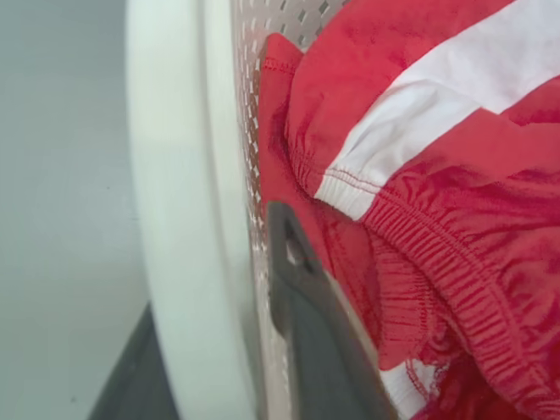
1. Tell which is farther away: the point at (x=315, y=5) or the point at (x=2, y=403).
point at (x=2, y=403)
2. Need depth of the point at (x=45, y=234) from the camera. (Unit: inches) Digits only.
8.7
3. If I'm looking through this camera, how far away is the point at (x=396, y=266)? (Unit: inches) Digits only.
6.6
